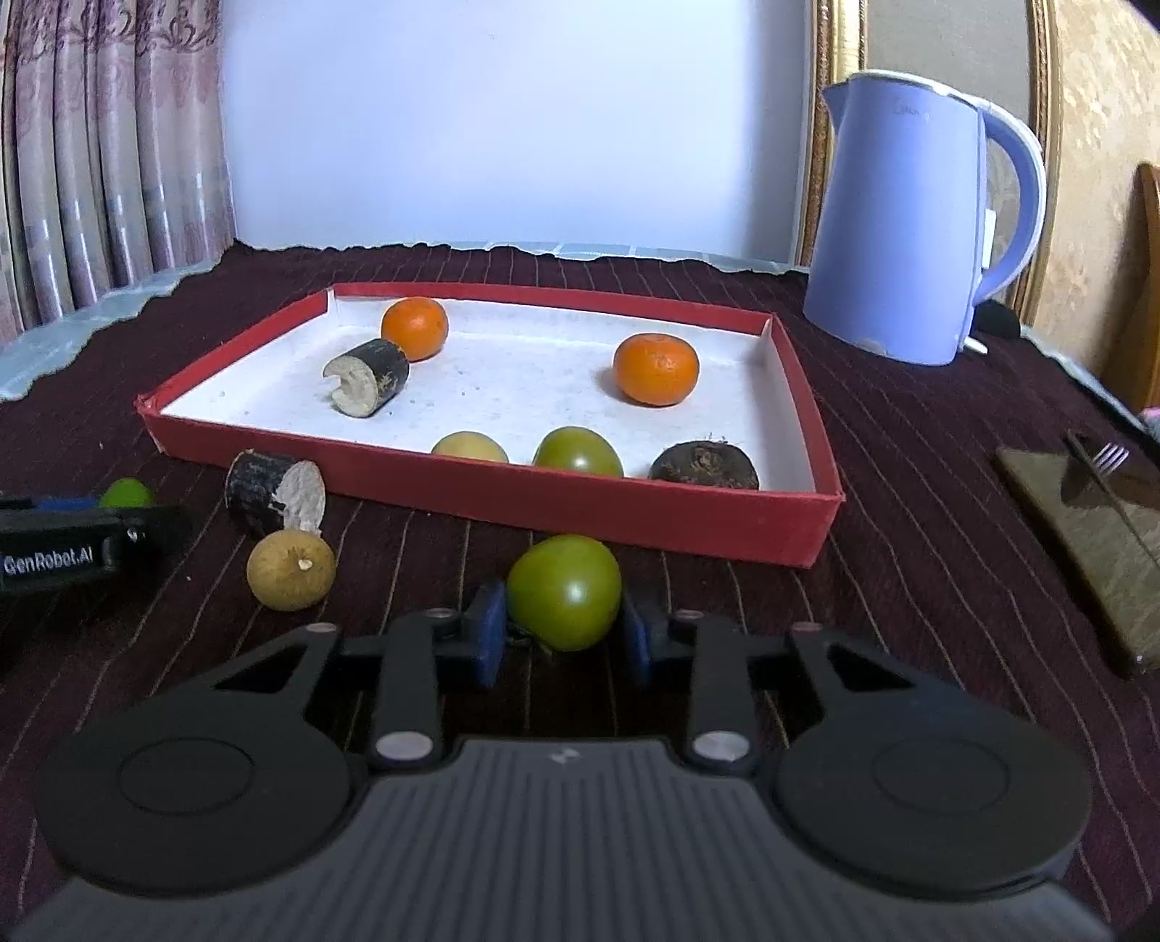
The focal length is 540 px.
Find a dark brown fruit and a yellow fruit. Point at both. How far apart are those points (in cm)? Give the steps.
Dark brown fruit: pixel (704, 464), depth: about 19.6 cm
Yellow fruit: pixel (470, 446), depth: about 20.2 cm
Difference in the image plane: about 8.8 cm
Depth difference = 20.2 - 19.6 = 0.6 cm
Straight-line distance = sqrt(difference in the image plane^2 + depth difference^2) = sqrt(8.8^2 + 0.6^2) = 8.8 cm
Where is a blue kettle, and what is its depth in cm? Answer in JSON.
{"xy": [907, 218], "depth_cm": 32.1}
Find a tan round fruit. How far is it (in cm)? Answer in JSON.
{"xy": [292, 569], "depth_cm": 15.4}
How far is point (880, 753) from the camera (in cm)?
4.9
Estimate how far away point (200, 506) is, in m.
0.205
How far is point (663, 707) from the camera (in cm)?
13.7
